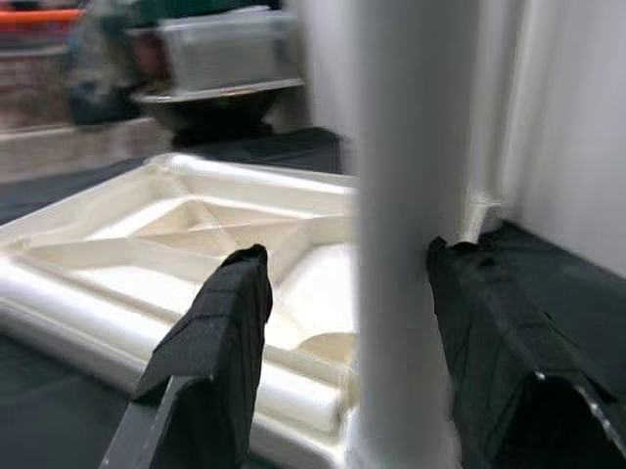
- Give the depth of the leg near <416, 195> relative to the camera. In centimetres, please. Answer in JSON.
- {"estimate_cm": 9.9}
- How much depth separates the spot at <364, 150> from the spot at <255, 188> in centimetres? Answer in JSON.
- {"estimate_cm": 39.6}
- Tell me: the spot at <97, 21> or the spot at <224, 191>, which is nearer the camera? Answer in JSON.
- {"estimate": "spot at <224, 191>"}
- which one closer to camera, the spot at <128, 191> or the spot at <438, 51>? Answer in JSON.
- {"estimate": "spot at <438, 51>"}
